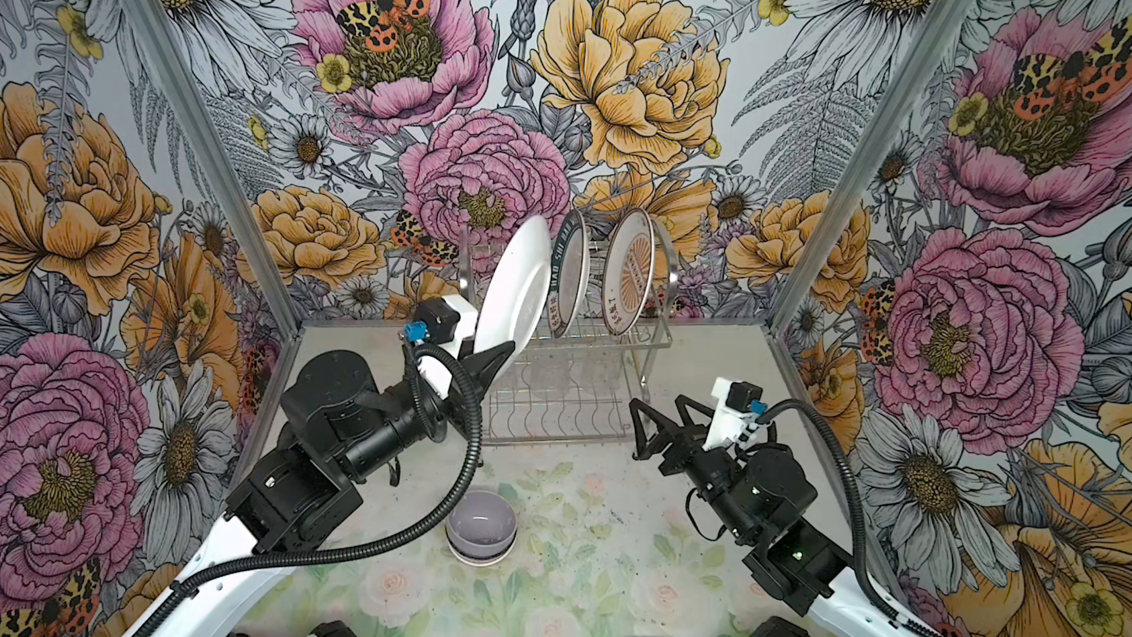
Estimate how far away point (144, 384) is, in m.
0.78
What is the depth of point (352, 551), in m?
0.37
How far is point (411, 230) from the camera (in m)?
1.10
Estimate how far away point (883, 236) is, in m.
0.93
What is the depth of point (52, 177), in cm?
62.7
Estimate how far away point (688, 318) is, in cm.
130.4
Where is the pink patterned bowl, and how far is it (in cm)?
(469, 561), 80.7 cm
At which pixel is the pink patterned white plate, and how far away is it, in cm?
(625, 269), 86.3 cm
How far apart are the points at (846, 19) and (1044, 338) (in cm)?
56.0
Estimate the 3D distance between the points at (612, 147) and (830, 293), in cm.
56.6
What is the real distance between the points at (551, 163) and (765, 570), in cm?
77.8
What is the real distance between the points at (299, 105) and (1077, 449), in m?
1.24
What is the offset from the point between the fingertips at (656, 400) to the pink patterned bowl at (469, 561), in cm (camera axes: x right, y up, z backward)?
-26.9, -26.0, -9.3
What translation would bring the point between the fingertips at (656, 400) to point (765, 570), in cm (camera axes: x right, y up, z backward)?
7.2, -17.4, 16.4
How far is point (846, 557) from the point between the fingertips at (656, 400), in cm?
27.9
